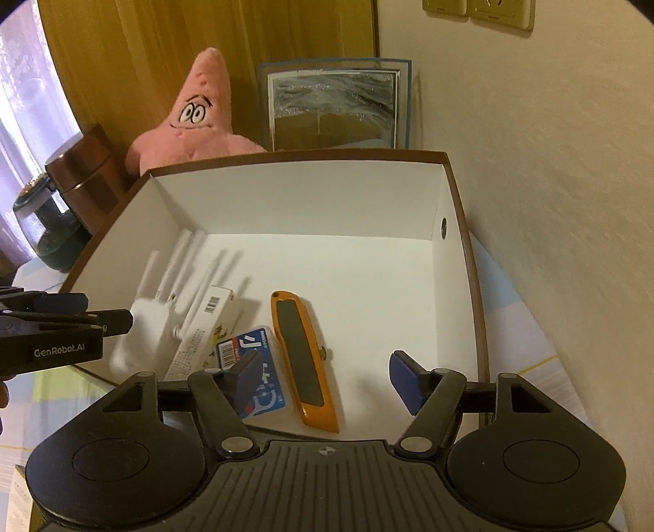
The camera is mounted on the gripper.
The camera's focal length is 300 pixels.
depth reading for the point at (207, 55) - 0.298 m.
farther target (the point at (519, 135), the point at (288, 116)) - The point at (288, 116).
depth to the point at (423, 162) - 0.259 m.
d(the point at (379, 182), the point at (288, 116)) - 0.206 m.
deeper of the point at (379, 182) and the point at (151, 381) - The point at (379, 182).
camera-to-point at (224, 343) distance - 0.256 m.
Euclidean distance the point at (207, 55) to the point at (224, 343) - 0.360 m.
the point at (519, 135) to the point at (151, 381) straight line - 0.317 m.
